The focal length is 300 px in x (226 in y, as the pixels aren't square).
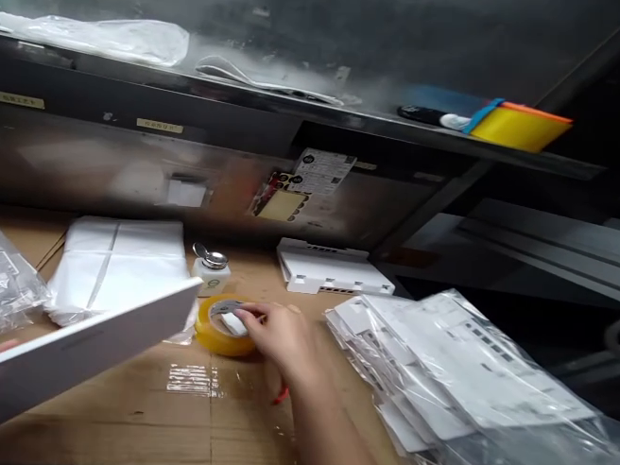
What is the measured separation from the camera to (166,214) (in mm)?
591

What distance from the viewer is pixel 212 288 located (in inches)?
18.43

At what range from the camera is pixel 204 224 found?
0.632 m

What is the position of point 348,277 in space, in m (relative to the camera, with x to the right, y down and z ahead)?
(0.073, 0.123, 0.669)

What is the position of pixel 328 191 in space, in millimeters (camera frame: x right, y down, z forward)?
(31, -109, 643)

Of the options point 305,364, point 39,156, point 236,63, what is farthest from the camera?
point 39,156

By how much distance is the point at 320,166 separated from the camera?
589mm

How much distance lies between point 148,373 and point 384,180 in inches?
24.17

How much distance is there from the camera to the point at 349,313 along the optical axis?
51.3cm

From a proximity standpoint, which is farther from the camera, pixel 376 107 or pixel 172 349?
pixel 376 107

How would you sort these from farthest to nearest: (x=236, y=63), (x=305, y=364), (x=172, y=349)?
(x=236, y=63) > (x=172, y=349) > (x=305, y=364)

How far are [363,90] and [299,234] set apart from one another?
374mm

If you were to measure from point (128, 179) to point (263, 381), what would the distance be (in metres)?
0.559

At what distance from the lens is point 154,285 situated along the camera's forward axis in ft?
1.368

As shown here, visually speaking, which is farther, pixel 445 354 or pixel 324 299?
pixel 324 299

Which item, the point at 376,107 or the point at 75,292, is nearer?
the point at 75,292

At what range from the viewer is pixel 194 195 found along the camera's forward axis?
545mm

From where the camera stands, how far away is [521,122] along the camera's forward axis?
0.492m

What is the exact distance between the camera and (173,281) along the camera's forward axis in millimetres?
445

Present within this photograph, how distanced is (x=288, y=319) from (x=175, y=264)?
247 millimetres

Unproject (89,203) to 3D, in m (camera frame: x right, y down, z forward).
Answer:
(-0.453, -0.085, 0.520)

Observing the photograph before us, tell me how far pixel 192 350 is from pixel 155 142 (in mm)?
653

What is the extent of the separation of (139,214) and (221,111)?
376 mm
